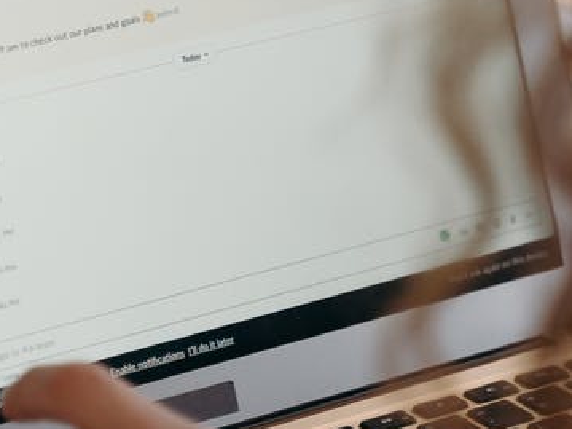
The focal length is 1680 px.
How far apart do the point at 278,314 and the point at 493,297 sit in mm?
101

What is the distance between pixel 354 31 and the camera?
0.73m

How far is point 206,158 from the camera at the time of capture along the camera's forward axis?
70 centimetres

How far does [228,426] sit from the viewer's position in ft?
2.28

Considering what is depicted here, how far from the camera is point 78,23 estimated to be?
685mm

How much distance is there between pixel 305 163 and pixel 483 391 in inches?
4.8

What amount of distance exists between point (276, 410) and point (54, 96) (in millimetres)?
159

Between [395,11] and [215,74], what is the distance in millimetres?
90

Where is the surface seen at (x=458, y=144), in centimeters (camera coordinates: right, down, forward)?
(6, -2, 59)

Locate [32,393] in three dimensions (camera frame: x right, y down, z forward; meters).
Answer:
(-0.09, 0.06, 0.59)

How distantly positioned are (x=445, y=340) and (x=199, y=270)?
11 cm

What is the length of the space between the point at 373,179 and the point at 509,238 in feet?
0.23

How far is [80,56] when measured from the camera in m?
0.68

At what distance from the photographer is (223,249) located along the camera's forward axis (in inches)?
27.6

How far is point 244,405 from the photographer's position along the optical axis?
0.70m

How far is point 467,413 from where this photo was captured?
27.5 inches

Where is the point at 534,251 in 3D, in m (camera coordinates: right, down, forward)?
(0.11, 0.02, 0.75)

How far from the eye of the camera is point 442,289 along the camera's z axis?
0.73 m
